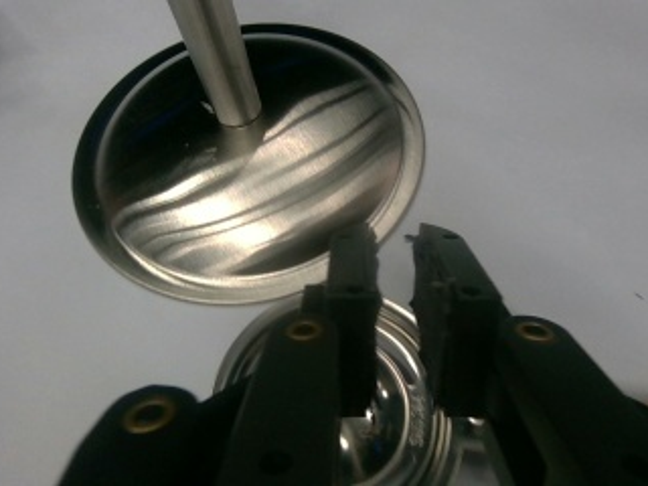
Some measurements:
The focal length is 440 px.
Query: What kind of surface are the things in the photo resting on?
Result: A plain, pale surface
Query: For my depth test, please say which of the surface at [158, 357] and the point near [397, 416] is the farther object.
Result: The surface at [158, 357]
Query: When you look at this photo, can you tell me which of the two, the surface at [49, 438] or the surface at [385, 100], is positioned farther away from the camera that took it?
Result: The surface at [385, 100]
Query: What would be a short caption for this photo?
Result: Gripper above shiny metal objects
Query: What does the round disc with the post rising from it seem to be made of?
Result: It seems to be made of shiny, brushed metal, such as stainless steel.
